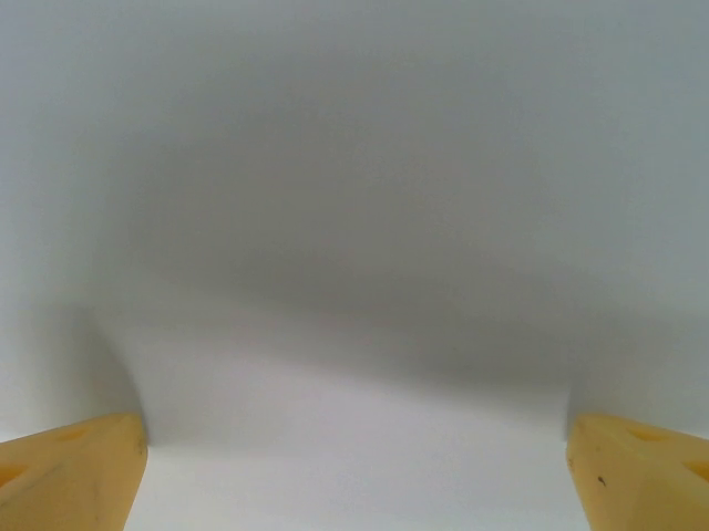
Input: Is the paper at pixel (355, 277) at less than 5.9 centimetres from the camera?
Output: No.
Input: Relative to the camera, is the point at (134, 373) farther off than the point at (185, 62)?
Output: Yes.
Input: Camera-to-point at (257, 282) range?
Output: 8.3 centimetres.
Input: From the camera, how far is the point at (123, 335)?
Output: 8.6 centimetres.
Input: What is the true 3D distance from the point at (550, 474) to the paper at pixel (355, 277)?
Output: 6.8 centimetres.
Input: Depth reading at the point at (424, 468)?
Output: 10.0 centimetres.
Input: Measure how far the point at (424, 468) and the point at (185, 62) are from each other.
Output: 9.5 centimetres.
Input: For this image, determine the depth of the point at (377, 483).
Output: 10.2 centimetres.
